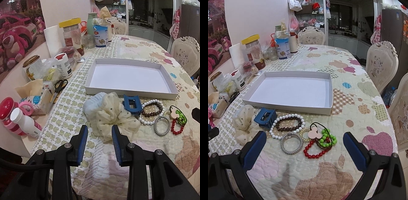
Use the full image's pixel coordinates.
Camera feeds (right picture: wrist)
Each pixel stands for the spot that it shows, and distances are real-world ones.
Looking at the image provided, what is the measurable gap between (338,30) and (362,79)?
11.742 feet

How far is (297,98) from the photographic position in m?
0.338

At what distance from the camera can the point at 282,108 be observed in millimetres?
288

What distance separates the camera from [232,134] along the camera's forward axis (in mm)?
231

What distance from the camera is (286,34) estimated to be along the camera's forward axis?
1.698ft

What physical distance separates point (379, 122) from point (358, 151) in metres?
0.270

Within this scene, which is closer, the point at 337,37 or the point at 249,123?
the point at 249,123

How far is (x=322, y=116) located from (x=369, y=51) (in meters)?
1.010

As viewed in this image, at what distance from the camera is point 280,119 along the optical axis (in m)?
0.275

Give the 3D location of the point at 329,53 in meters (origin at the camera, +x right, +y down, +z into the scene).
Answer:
(0.183, -0.403, 0.725)

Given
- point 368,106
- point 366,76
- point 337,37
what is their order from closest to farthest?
point 368,106 → point 366,76 → point 337,37

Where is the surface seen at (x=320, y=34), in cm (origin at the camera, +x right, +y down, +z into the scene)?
(23.1, -113.7, 132.7)

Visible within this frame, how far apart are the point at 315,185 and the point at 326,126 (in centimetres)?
16.4

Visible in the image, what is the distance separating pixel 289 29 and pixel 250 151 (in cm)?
167.6

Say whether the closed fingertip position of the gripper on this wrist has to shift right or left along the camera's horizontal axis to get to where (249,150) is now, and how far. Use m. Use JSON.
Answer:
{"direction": "left", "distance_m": 0.048}

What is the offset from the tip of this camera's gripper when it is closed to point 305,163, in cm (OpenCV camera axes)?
(-0.1, 10.5, 5.8)

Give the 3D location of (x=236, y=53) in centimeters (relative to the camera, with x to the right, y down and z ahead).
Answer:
(-43.7, -29.7, 40.7)

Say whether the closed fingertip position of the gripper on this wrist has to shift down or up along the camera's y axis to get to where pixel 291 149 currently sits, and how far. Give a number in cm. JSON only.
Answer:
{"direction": "down", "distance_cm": 8.0}

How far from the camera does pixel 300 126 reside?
0.836 ft

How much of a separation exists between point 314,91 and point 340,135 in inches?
7.52

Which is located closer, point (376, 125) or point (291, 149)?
point (291, 149)

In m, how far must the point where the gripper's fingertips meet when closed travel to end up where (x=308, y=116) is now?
0.156

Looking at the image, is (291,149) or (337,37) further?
(337,37)

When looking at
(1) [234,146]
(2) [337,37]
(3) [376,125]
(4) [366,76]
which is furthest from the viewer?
(2) [337,37]

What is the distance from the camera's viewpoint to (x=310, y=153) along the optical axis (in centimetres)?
20.2

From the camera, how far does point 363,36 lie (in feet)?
8.019

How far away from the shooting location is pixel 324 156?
195mm
